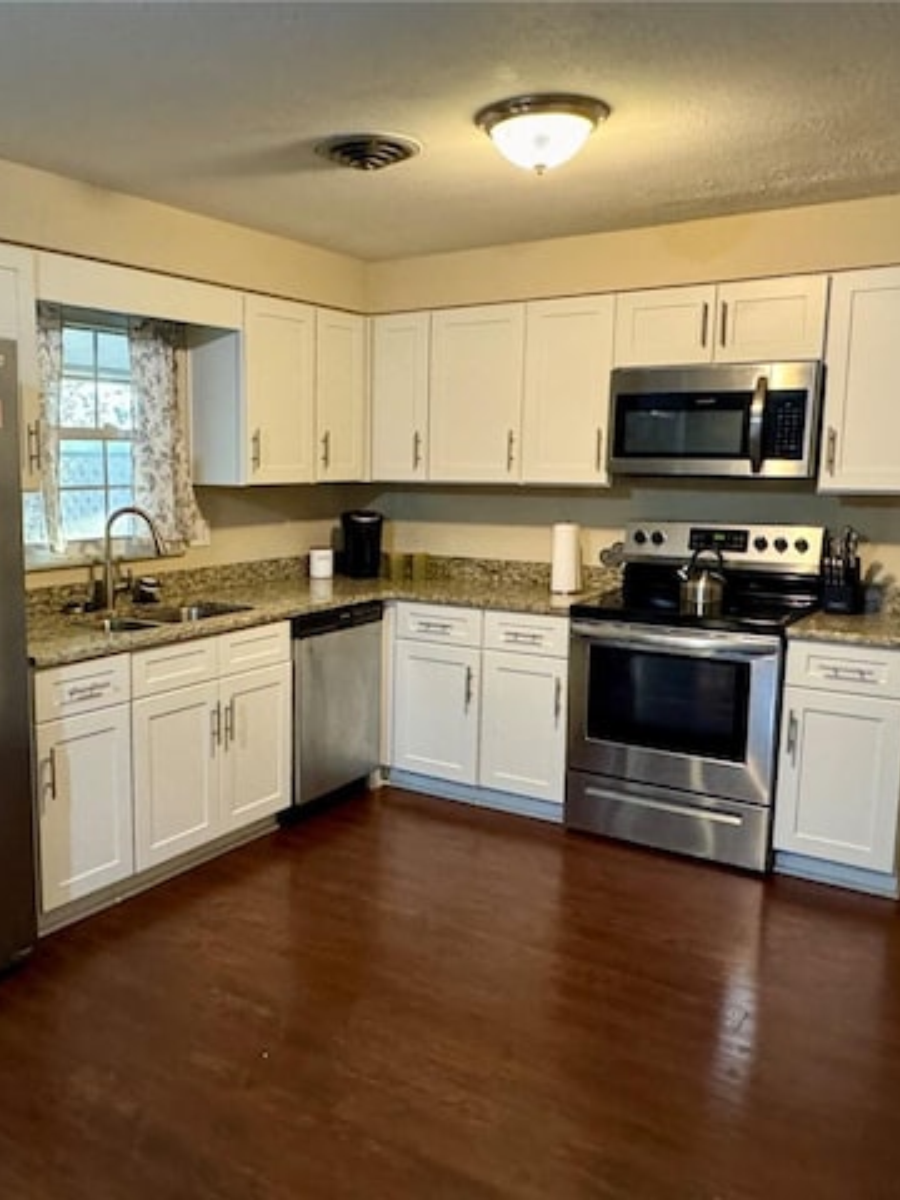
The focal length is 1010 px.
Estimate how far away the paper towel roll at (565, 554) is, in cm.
437.9
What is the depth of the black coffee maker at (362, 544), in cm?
492.2
